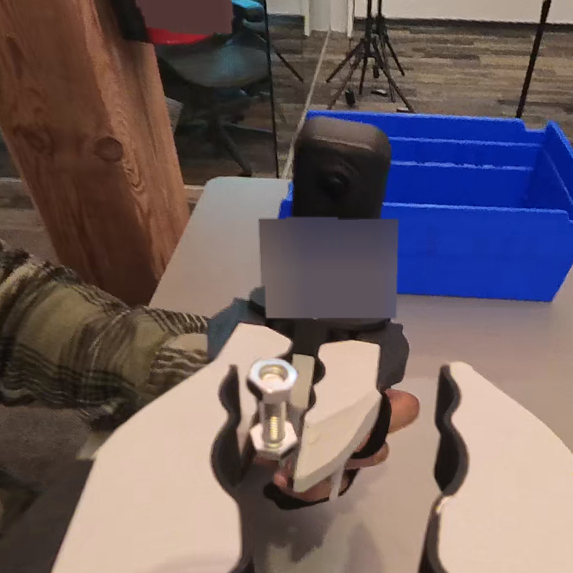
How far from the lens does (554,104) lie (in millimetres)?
3257

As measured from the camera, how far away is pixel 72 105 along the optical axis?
0.741 meters

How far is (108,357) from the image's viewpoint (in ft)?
1.215

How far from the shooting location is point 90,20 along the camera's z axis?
2.267ft

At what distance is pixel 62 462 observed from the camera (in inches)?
48.56

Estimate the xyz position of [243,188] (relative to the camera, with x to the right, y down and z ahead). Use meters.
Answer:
(-0.049, -0.112, 0.715)

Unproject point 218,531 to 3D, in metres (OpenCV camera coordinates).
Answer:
(-0.010, 0.038, 0.072)

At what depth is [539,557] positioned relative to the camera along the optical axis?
62mm

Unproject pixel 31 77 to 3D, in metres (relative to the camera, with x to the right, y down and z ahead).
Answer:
(-0.301, -0.234, 0.730)

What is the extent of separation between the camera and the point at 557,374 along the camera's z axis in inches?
16.08

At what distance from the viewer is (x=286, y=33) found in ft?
14.927

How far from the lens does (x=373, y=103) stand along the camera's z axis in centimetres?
335.4
